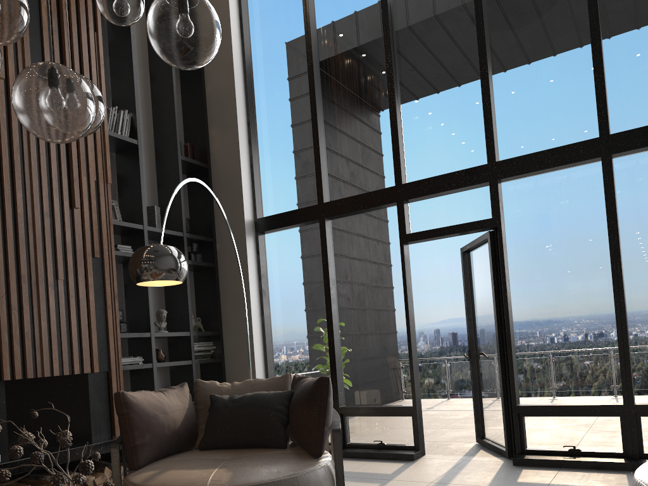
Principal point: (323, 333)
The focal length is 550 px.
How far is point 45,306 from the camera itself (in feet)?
13.7

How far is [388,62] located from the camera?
5.16 metres

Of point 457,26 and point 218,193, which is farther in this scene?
point 218,193

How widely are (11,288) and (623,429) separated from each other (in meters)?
4.66

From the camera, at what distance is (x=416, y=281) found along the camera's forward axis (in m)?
23.4

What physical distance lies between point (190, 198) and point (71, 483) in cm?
341

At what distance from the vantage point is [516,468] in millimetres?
4379

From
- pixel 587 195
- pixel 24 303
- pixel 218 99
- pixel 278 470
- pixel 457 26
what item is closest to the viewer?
pixel 278 470

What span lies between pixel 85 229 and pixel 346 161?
2553mm

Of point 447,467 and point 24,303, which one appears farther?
point 447,467

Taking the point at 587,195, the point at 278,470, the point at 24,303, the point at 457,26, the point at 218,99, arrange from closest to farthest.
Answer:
the point at 278,470
the point at 24,303
the point at 587,195
the point at 457,26
the point at 218,99

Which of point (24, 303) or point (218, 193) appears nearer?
point (24, 303)

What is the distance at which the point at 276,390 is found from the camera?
4146 mm

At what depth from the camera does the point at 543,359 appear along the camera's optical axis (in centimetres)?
458

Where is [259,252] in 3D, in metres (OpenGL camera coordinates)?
(-0.70, 0.87, -6.00)

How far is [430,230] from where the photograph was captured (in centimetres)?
497

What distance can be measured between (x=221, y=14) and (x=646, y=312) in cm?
519

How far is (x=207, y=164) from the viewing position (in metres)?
6.08

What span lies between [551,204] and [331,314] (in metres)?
2.23

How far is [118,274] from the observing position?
17.6ft

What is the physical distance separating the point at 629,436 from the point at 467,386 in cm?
543

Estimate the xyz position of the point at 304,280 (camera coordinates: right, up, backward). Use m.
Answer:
(-0.20, 0.56, -5.82)

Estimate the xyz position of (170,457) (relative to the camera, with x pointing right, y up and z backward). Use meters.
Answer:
(-1.03, -0.83, -3.70)
